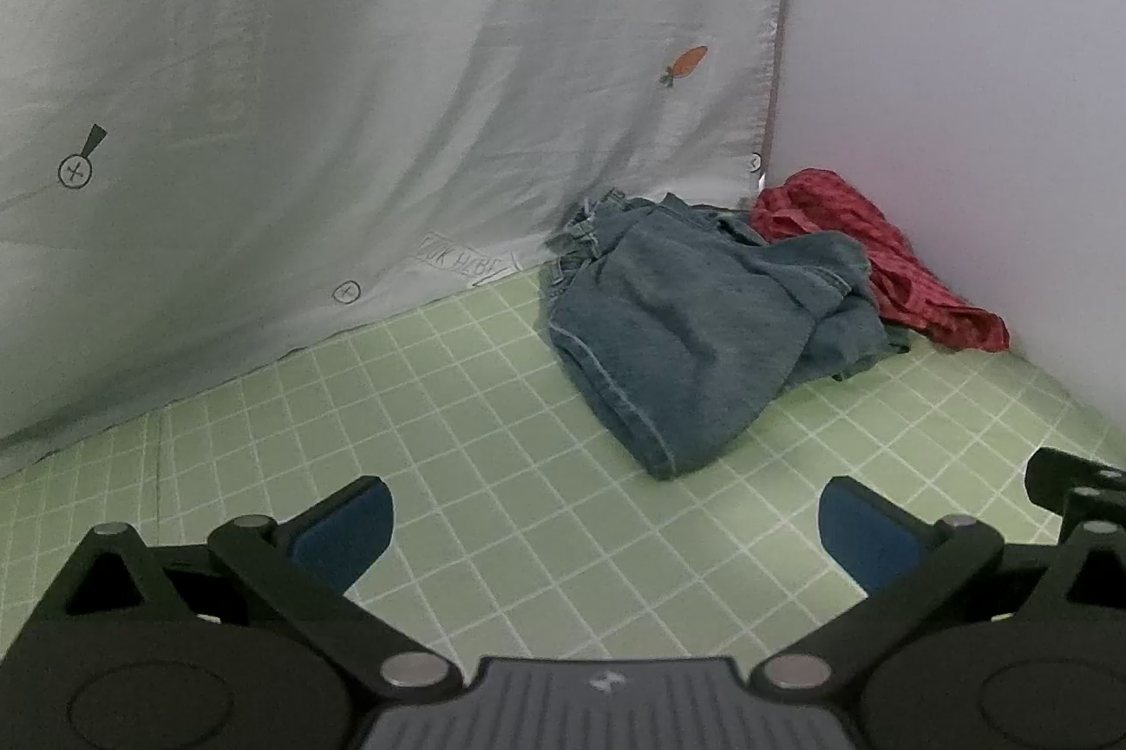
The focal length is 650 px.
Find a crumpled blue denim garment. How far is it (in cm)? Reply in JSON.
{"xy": [693, 331], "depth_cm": 51.7}
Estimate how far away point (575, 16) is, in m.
0.58
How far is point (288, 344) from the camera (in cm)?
56.3
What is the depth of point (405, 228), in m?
0.60
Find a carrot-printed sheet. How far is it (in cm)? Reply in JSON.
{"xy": [346, 2], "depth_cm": 45.5}
